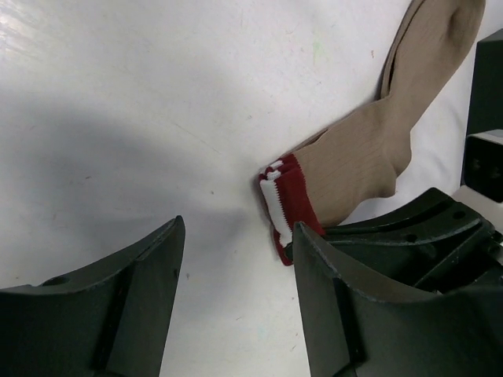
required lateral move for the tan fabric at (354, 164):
right
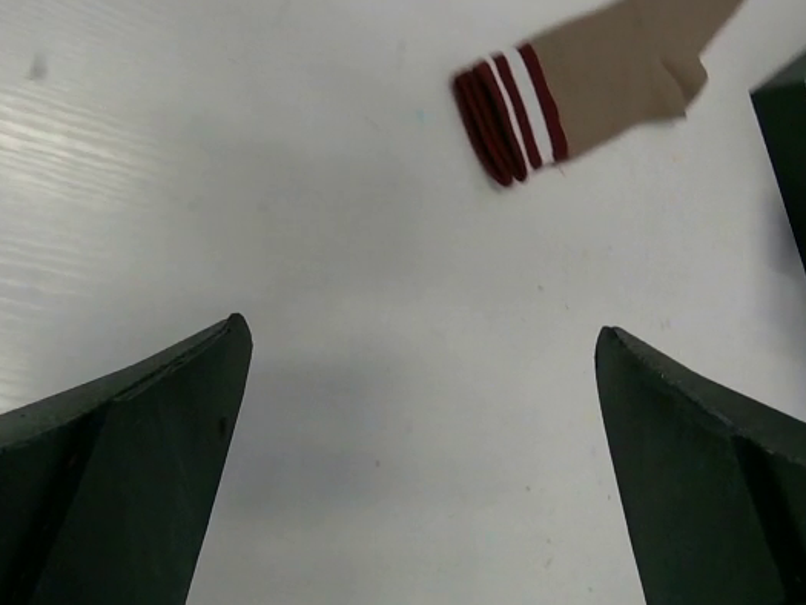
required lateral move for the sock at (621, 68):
right
